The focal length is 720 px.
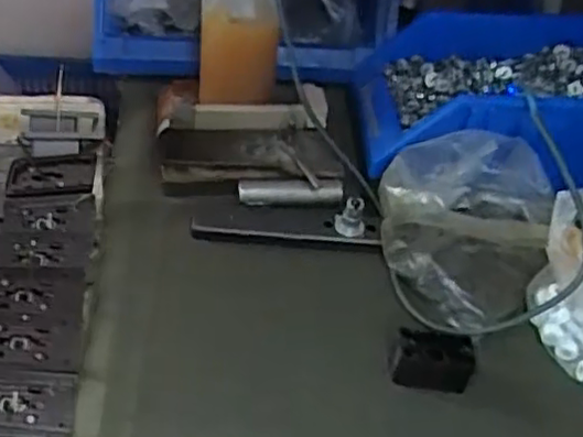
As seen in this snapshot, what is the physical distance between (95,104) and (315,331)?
383 millimetres

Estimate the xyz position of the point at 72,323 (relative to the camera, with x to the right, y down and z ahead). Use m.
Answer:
(-0.177, 0.085, 0.559)

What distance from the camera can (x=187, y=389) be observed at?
0.511 meters

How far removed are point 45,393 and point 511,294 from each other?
0.376 m

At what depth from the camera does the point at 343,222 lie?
0.631m

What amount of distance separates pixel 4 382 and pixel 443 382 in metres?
0.319

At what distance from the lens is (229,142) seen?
0.685 metres

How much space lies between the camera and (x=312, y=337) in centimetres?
56.6

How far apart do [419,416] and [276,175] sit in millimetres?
247

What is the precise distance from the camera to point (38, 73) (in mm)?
1171

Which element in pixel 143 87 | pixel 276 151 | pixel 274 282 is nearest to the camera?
pixel 274 282

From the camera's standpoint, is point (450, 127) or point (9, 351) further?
point (450, 127)

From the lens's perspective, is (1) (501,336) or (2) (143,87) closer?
(1) (501,336)

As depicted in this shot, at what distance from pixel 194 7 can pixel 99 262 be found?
32.9 centimetres

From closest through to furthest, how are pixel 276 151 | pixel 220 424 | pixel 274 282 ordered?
pixel 220 424
pixel 274 282
pixel 276 151

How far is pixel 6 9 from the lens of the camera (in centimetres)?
104.4

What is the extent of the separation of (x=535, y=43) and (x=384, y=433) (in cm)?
44.0

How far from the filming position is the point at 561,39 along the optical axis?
75.7 cm

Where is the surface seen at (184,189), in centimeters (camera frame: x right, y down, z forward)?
(-9.9, -2.6, 64.9)

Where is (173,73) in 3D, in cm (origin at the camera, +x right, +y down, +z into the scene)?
(-12.8, -15.7, 76.2)

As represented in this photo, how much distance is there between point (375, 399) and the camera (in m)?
0.531

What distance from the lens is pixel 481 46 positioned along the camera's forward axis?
76.0cm

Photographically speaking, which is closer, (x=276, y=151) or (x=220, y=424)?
(x=220, y=424)
